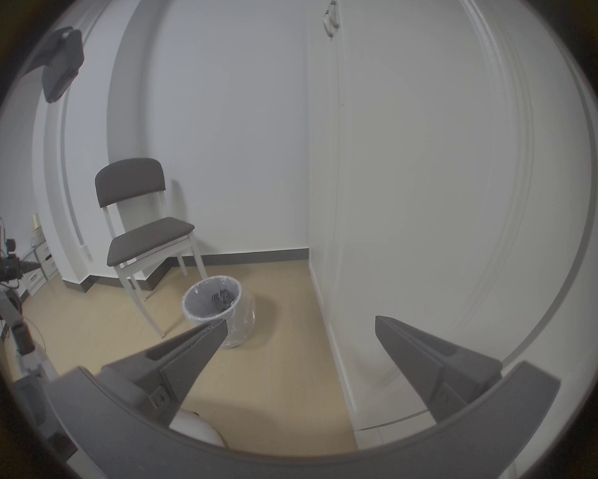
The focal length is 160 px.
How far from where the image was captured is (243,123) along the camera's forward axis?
2.395 feet

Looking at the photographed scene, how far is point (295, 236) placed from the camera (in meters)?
1.06

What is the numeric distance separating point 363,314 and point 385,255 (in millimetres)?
149

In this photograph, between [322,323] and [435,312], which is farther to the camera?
[322,323]

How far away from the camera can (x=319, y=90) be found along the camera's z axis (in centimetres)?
39.4

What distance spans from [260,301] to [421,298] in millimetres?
782

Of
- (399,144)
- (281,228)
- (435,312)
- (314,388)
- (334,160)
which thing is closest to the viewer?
(435,312)

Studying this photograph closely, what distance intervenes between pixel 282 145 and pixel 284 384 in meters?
1.08

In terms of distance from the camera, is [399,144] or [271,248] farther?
[271,248]

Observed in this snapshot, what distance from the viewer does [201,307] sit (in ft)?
1.79

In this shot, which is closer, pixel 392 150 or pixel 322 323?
pixel 392 150

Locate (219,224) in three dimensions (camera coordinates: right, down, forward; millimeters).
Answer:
(-507, -96, 957)

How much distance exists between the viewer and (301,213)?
1.00 meters

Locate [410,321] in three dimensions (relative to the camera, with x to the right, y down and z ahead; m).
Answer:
(0.137, 0.101, 0.161)

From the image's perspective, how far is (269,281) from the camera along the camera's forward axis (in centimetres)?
94.4

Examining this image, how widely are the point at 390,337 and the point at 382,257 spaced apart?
0.555 ft

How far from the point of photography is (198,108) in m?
0.64

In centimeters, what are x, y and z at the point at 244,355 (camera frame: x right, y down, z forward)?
(-21.1, 45.2, 52.8)

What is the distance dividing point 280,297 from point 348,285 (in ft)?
1.82

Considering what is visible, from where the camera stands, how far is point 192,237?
62.6 centimetres

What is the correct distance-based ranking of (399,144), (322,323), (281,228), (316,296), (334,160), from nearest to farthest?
(399,144) → (334,160) → (322,323) → (316,296) → (281,228)

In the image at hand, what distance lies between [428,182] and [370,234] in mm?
133

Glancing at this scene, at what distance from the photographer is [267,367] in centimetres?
49.4
